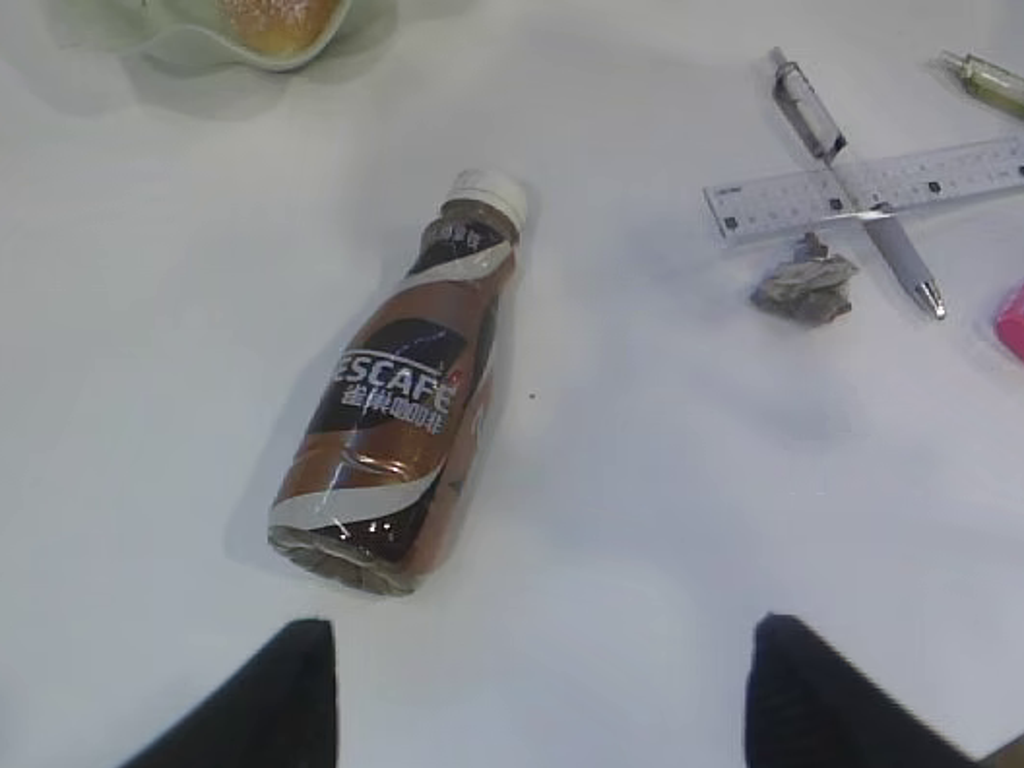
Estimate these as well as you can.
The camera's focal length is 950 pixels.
breadth of the coffee = 55 mm
the coffee distance from lens = 319 mm
the coffee end-to-end length = 168 mm
